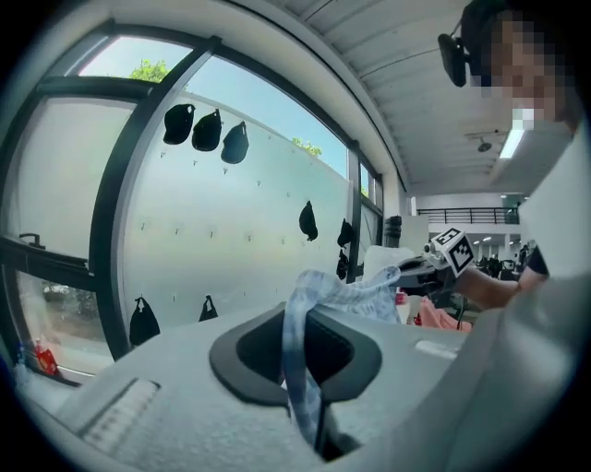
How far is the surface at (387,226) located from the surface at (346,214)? 0.760 metres
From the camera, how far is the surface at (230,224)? 0.658 metres
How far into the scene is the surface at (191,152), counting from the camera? 0.515 metres
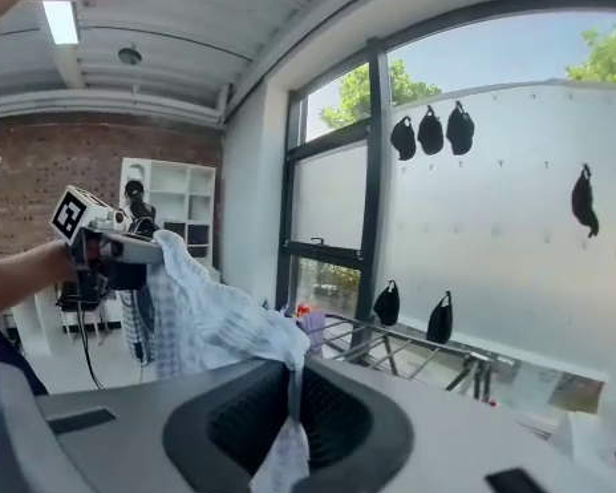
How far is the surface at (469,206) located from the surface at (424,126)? 0.485 metres
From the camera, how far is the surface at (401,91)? 1.019 metres
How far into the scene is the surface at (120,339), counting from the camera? 1.514 metres
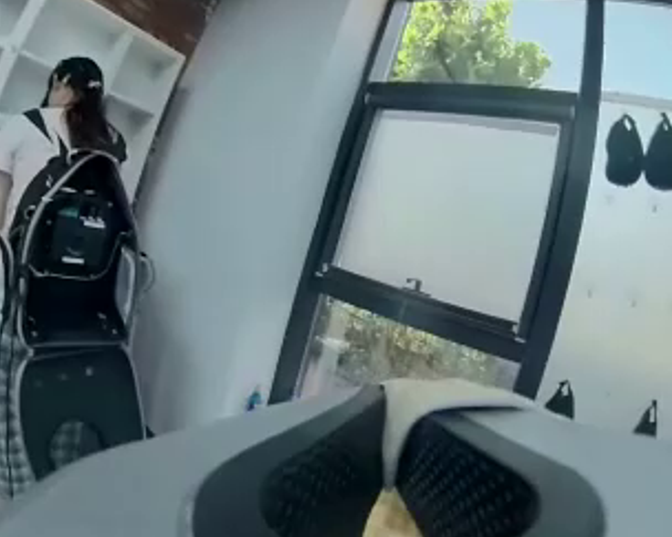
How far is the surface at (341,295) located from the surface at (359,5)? 1.242 metres
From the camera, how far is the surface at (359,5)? 1.171 metres
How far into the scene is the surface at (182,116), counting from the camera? 1.693 metres
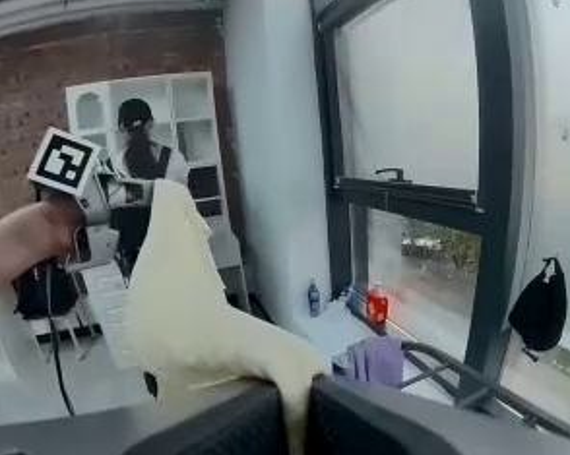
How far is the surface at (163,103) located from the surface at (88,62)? 0.779 metres
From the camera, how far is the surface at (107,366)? 1.820 metres
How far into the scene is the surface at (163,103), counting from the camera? 1.931 metres
